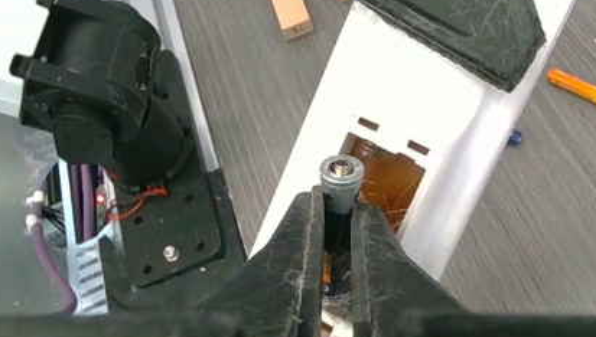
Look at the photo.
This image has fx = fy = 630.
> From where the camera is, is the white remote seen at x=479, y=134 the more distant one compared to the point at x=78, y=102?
no
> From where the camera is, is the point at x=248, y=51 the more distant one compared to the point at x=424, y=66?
yes
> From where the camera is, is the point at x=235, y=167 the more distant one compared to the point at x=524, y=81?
yes
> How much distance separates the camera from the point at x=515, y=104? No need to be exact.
14 cm
